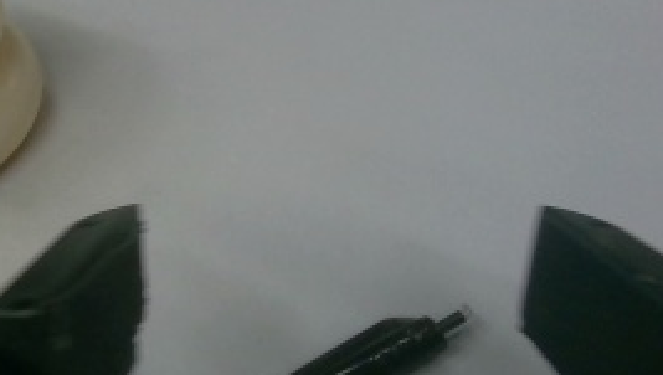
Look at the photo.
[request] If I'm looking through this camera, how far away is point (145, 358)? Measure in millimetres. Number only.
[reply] 155
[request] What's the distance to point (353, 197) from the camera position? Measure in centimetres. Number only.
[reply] 18.9
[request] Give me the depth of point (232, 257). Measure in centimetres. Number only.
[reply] 17.6
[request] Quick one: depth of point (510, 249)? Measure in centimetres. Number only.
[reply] 17.5
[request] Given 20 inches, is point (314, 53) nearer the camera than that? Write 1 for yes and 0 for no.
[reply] 1
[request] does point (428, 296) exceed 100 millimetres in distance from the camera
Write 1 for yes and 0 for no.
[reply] 1
